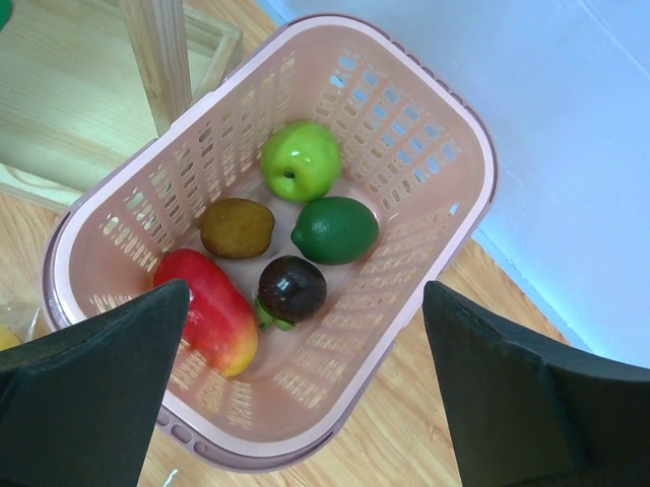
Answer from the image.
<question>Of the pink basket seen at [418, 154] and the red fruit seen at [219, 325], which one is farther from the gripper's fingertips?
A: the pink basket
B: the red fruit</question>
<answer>A</answer>
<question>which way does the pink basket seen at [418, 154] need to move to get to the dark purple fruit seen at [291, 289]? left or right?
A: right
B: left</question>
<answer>B</answer>
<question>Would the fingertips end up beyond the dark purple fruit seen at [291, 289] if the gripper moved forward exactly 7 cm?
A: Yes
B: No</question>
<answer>B</answer>
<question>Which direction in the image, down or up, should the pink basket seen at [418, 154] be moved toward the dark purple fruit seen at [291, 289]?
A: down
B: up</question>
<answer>A</answer>
